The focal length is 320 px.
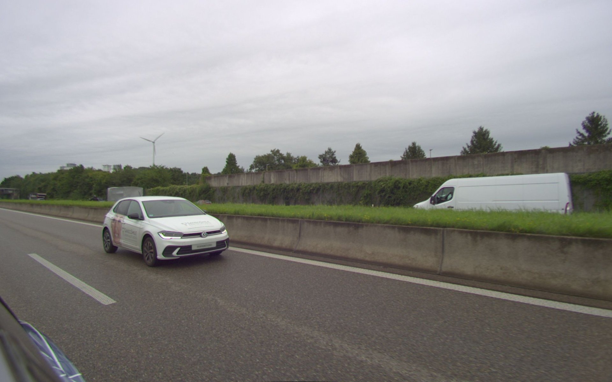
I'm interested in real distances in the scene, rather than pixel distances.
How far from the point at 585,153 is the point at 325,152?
143 ft

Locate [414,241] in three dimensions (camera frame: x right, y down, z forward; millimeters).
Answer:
(2167, 960, 6102)

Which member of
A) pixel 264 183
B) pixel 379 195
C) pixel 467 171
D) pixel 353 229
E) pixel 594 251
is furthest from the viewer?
pixel 264 183

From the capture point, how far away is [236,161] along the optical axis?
6531 centimetres

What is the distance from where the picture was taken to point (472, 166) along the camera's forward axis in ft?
105

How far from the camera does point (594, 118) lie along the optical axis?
3801 cm

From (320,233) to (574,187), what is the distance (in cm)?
1016

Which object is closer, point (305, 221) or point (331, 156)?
point (305, 221)

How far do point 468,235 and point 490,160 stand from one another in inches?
1188

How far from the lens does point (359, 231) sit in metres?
6.95

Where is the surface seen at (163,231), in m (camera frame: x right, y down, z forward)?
(-3.88, 1.15, 8.95)

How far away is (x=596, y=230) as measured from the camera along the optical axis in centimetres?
460

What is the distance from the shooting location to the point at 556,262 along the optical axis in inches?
187

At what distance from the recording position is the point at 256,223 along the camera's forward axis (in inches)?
361

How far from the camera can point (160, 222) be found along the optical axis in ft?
29.7

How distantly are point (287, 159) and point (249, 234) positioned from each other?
6763cm

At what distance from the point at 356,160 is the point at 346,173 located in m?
2.51

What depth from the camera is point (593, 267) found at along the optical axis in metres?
4.46

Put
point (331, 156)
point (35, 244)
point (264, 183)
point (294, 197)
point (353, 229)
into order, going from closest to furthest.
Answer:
1. point (353, 229)
2. point (35, 244)
3. point (294, 197)
4. point (264, 183)
5. point (331, 156)

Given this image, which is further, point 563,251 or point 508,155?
point 508,155

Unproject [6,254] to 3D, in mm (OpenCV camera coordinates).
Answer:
(-7786, 1670, 8410)

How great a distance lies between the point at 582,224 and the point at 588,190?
8702 mm

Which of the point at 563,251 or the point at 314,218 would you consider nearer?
the point at 563,251
